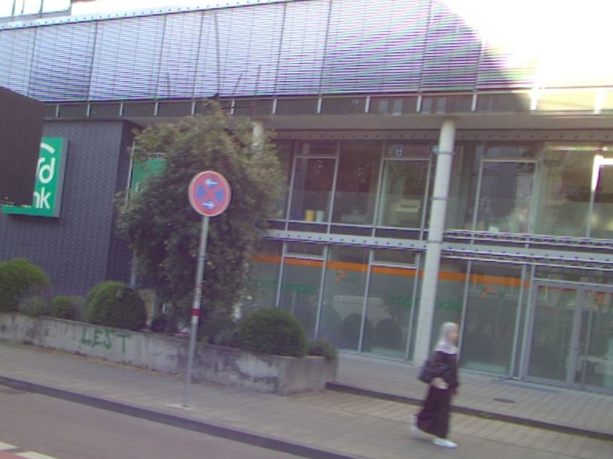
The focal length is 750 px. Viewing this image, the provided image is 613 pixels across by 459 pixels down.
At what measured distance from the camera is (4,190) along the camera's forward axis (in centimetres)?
1447

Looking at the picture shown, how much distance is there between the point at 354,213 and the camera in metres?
22.6

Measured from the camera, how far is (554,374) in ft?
64.6

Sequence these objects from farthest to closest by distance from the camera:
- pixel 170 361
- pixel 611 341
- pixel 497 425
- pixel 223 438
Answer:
pixel 611 341 > pixel 170 361 > pixel 497 425 > pixel 223 438

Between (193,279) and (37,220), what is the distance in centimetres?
1387

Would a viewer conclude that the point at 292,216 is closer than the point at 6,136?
No

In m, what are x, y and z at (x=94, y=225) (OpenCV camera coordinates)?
(-6.98, -0.15, 24.12)

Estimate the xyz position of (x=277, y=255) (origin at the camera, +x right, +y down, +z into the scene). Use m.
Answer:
(-0.94, 0.80, 23.72)

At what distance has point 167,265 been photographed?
12.8m

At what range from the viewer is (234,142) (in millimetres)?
13205

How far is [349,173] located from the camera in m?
28.6

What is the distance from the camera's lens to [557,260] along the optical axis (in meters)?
19.0

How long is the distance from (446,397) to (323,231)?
12984 mm

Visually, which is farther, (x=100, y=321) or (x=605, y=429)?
(x=100, y=321)

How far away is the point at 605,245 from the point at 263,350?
1002cm

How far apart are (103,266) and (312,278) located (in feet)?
22.5

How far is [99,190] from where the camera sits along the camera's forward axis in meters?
24.2

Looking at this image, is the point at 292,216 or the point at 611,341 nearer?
the point at 611,341

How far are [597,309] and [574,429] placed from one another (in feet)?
26.1

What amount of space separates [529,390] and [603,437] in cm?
516

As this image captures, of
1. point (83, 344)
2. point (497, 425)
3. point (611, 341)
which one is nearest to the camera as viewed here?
point (497, 425)

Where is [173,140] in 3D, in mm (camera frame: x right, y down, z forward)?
(-2472, -1569, 13824)

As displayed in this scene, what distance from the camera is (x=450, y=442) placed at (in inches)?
397
